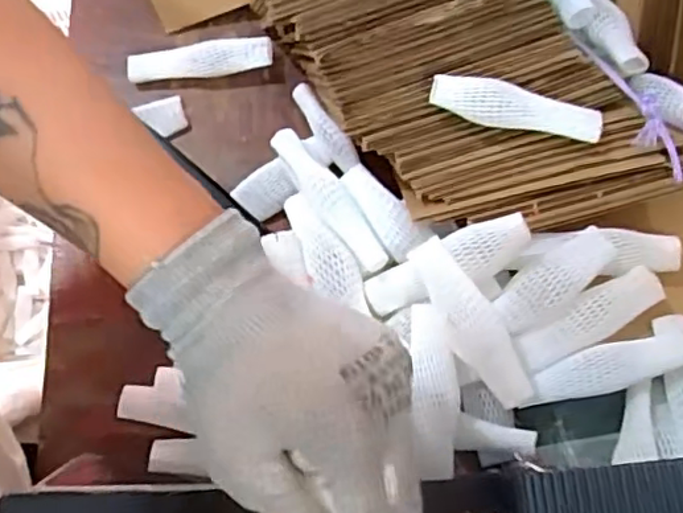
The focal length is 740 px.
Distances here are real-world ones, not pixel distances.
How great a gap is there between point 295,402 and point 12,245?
44.95 inches

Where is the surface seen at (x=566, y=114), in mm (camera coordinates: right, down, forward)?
(119, -76, 391)

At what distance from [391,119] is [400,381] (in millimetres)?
186

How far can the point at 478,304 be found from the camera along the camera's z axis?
35.8 cm

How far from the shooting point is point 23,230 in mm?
1249

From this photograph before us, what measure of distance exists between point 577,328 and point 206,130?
0.258 meters

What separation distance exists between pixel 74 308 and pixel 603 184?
31.1 centimetres

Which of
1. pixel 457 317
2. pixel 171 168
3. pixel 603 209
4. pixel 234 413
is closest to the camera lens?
pixel 234 413

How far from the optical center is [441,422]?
0.366m

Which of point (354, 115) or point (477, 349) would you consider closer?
point (477, 349)

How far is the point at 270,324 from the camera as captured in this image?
10.55 inches

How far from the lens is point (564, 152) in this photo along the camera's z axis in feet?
1.323

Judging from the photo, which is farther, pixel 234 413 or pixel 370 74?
pixel 370 74

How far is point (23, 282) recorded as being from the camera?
50.20 inches

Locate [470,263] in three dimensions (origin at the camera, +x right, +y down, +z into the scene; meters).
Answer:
(0.065, 0.004, 0.372)

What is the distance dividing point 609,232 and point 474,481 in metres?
0.150

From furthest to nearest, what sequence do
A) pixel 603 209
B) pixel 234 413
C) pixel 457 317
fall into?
pixel 603 209
pixel 457 317
pixel 234 413

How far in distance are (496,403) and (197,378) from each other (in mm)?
186

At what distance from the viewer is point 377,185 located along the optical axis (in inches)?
16.22

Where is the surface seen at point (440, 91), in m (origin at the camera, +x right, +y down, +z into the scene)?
(0.053, -0.087, 0.391)

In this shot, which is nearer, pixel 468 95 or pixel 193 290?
pixel 193 290

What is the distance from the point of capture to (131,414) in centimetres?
40.4

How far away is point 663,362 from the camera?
0.365m
